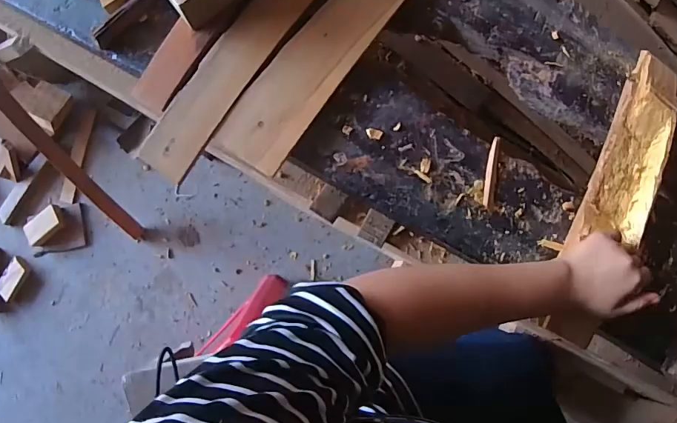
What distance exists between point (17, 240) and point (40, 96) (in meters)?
0.427

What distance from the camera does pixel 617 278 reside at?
398 millimetres

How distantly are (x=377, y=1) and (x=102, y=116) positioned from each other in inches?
38.26

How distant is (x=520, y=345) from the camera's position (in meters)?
0.660

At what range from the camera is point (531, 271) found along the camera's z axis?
39.5cm

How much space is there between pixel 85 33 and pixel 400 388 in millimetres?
600

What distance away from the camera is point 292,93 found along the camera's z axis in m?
0.492

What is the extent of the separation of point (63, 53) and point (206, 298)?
2.446 ft

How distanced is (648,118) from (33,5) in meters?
0.878

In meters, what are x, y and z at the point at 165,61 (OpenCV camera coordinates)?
(-0.205, -0.176, 0.489)

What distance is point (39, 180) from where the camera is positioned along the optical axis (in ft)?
3.687

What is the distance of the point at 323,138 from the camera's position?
50.2 cm

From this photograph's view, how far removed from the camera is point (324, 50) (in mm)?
499

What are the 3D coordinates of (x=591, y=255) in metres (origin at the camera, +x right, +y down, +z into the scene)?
(0.259, 0.046, 0.416)

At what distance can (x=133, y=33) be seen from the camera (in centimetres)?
50.7

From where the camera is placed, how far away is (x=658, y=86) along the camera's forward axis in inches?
18.58

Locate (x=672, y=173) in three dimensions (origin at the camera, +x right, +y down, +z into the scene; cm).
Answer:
(47.1, -5.5, 51.8)
